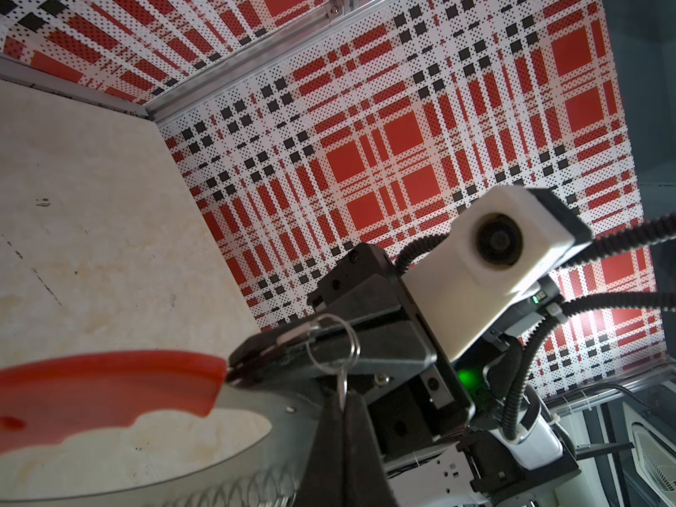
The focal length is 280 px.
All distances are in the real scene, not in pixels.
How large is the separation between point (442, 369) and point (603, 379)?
3.050ft

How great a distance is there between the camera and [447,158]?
63.8 cm

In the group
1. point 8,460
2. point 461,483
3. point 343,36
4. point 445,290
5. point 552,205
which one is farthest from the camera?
point 343,36

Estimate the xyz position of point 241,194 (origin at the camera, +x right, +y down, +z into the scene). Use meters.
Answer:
(-0.226, -0.129, 0.676)

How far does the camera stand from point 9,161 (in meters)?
0.308

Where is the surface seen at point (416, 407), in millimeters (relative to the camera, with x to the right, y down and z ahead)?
(39, 72, 143)

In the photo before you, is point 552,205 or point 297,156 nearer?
point 552,205

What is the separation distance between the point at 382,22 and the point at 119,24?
0.461 m

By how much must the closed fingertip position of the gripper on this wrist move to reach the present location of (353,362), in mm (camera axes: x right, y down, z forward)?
(5, -9, 20)

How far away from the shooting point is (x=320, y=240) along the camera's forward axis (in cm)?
69.3

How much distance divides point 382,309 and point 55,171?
0.438 meters

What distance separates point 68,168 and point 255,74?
15.44 inches

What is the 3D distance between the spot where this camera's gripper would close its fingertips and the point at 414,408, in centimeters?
6.6

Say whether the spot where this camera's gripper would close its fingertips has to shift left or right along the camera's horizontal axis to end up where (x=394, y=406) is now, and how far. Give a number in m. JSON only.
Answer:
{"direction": "right", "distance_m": 0.028}

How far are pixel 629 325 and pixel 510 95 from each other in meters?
0.627

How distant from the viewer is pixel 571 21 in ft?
1.862

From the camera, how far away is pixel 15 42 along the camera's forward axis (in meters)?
0.369

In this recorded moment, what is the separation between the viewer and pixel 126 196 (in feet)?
1.450

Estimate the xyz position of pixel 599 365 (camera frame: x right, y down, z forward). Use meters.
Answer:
(0.695, 0.278, 0.744)

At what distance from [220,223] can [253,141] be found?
0.198 m

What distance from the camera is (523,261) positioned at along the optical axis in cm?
10.5

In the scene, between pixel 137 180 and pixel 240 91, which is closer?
pixel 137 180

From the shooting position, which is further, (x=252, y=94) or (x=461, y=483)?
(x=252, y=94)

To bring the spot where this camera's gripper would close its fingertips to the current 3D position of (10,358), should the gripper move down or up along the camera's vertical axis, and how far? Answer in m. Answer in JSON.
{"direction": "down", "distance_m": 0.035}

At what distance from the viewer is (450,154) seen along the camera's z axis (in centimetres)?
63.5

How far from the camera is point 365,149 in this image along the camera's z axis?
25.25 inches

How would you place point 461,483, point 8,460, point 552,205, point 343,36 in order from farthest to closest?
point 343,36
point 461,483
point 8,460
point 552,205
